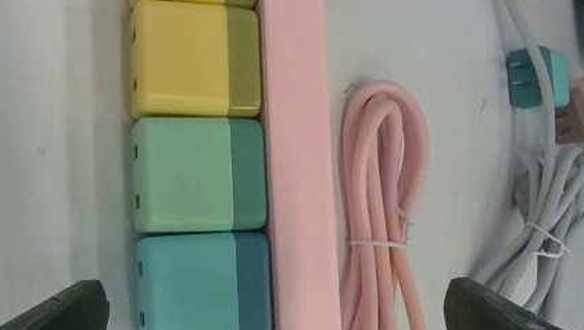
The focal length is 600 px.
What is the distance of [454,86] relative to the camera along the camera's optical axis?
0.389m

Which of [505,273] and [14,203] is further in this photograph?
[505,273]

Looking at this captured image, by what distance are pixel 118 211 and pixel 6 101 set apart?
53mm

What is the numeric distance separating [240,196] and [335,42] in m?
0.131

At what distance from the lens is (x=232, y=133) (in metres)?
0.216

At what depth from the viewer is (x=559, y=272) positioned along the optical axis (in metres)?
0.378

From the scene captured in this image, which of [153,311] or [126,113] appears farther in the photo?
[126,113]

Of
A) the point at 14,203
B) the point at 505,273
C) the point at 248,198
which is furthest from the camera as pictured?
the point at 505,273

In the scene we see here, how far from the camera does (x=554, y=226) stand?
0.392 m

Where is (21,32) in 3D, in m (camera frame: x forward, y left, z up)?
(0.203, 0.091, 0.044)

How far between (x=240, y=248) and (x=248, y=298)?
18 mm

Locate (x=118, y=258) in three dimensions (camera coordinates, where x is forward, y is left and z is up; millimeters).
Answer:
(216, 63, -34)

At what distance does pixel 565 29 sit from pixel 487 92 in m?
0.158

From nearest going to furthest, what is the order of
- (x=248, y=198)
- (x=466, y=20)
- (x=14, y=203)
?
(x=14, y=203) → (x=248, y=198) → (x=466, y=20)

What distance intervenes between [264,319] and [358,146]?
0.376 feet

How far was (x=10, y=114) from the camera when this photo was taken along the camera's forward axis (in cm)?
19.6

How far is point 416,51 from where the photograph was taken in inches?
14.35

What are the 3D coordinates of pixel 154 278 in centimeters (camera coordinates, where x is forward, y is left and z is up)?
(19.9, 4.6, -3.8)

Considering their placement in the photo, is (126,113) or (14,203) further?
(126,113)

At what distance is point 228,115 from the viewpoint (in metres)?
0.219

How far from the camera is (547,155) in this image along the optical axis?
0.409 meters

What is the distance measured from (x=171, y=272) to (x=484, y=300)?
113 millimetres

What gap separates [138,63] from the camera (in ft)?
0.689
